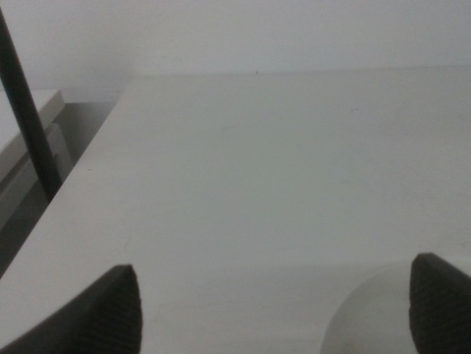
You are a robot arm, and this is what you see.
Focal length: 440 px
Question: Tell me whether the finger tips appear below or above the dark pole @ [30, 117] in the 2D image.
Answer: Below

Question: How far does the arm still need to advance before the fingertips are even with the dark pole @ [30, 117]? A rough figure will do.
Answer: ~30 centimetres

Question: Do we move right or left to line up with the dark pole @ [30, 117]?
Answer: Left

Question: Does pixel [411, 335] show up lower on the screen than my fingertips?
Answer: Yes

